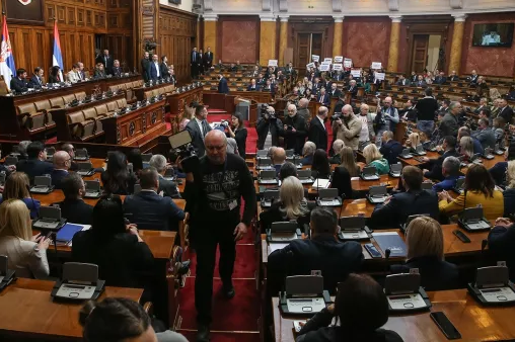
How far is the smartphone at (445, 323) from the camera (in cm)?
216.0
